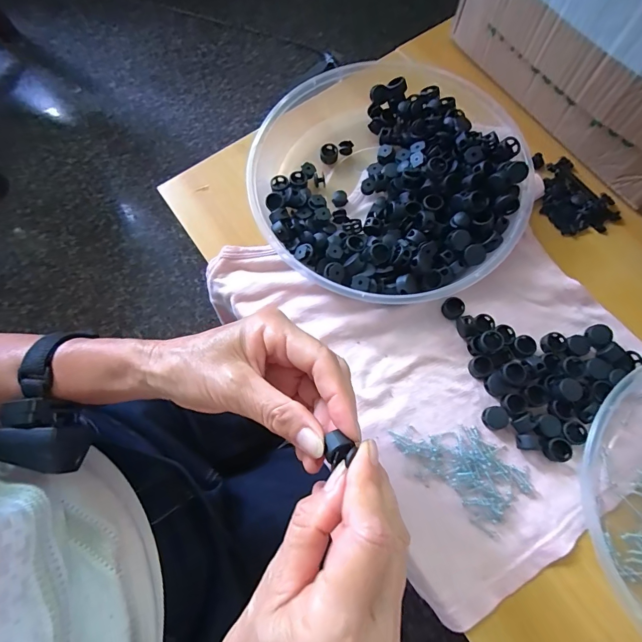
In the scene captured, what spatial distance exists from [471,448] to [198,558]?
28.0 cm

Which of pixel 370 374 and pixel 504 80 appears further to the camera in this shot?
pixel 504 80

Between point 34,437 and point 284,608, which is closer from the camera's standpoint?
point 284,608

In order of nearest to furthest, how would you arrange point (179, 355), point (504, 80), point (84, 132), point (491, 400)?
point (179, 355) → point (491, 400) → point (504, 80) → point (84, 132)

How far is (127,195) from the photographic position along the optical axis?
0.979 m

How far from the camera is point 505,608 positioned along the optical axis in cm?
25.5

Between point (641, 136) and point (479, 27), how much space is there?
18.5 cm

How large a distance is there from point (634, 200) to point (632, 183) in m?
0.017

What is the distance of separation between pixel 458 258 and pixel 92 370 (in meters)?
0.284

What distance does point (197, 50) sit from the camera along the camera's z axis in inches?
43.40

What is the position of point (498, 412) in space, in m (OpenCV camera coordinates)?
(0.133, 0.069, 0.283)

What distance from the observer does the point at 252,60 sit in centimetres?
110.0

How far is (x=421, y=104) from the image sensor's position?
1.147 feet

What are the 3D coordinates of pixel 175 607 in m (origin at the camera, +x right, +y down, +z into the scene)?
(-0.122, 0.240, 0.316)

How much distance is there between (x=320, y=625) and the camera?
144mm

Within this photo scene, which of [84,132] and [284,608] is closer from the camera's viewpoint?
[284,608]

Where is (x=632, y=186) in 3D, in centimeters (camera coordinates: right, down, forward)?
(27.2, -11.7, 32.9)

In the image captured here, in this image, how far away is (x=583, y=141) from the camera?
34.1cm

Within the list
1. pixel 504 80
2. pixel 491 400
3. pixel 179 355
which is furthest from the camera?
pixel 504 80

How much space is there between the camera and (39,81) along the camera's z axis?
1.077 m

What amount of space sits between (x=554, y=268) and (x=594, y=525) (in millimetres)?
197

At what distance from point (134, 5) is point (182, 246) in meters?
0.827

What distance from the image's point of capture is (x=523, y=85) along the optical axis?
35.9 cm
